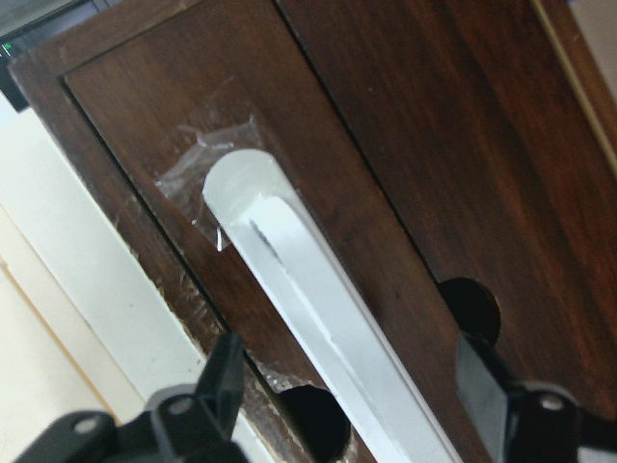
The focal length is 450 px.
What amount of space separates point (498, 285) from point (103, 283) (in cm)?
15.9

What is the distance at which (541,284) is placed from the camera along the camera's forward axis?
0.20m

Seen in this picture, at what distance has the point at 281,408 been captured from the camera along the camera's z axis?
0.576 feet

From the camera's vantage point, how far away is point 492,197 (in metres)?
0.19

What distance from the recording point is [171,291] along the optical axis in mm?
165

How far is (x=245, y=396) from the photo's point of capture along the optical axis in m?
0.17

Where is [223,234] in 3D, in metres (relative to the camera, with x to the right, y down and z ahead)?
(-0.034, 0.002, 0.167)

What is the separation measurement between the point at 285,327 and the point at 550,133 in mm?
139

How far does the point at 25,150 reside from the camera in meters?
0.16

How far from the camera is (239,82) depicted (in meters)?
0.17

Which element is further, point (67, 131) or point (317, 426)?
point (317, 426)

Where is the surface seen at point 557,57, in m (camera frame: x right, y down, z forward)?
(0.103, -0.073, 0.191)

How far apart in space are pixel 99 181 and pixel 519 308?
0.18 m

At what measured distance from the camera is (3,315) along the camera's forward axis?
159 mm

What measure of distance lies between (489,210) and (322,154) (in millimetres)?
75

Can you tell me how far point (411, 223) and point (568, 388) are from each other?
0.11 m

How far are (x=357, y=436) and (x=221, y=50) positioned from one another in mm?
159

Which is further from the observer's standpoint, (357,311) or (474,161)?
(474,161)

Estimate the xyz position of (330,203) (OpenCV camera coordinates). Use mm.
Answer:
(5, -10, 176)

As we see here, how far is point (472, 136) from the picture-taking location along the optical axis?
0.19 metres

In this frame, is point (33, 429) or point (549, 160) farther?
point (549, 160)
